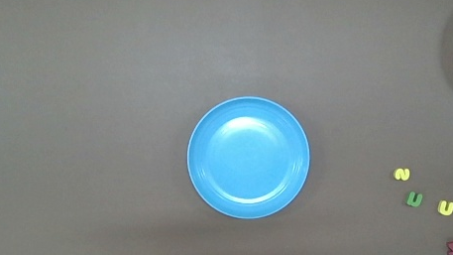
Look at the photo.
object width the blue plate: 197 millimetres
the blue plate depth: 641 millimetres
